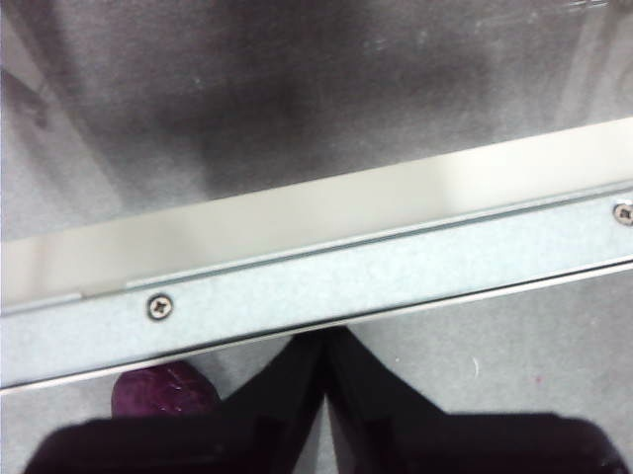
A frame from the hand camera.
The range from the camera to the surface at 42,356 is 11 cm.
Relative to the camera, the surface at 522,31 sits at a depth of 22 cm.
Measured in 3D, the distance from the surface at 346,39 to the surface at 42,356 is 18 cm.
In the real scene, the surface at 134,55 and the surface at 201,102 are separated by 4 cm, point to point.
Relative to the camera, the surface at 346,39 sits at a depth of 22 cm.
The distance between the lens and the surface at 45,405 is 24 cm.
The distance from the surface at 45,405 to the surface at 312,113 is 21 cm.
